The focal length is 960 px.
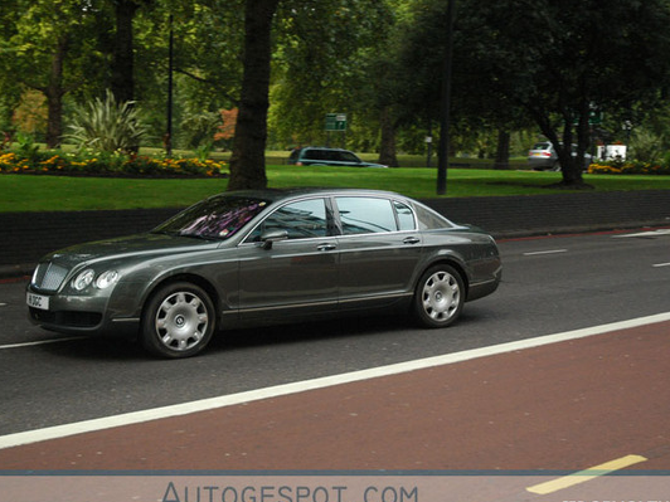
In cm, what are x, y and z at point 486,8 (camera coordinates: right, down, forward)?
(440, -706, 2808)

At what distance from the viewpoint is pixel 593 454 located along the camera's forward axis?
18.7 ft

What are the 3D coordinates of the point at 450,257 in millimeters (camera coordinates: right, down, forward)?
(1204, 66, 10114)

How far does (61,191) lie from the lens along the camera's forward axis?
21079mm

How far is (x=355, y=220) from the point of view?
9647mm

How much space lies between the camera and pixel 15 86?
169ft

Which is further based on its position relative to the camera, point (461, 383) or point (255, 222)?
point (255, 222)

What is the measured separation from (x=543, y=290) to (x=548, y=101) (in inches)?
770

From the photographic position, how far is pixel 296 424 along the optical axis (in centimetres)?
631

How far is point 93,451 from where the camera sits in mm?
5669

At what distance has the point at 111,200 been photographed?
65.5 feet

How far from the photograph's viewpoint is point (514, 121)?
33692mm

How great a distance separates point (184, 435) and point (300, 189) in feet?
13.2

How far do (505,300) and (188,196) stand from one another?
10662 mm

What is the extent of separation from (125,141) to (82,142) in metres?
1.27

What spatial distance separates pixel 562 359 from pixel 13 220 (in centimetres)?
995

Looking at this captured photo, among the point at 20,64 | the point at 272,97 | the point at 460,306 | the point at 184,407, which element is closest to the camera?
the point at 184,407

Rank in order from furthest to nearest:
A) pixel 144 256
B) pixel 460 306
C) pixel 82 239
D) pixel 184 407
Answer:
1. pixel 82 239
2. pixel 460 306
3. pixel 144 256
4. pixel 184 407

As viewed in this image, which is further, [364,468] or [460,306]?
[460,306]

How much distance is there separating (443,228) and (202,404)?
4307 millimetres

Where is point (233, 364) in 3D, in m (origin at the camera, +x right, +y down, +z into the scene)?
(-0.86, 0.97, 8.21)

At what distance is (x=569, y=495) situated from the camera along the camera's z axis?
500 cm

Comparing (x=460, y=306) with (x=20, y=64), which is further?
(x=20, y=64)
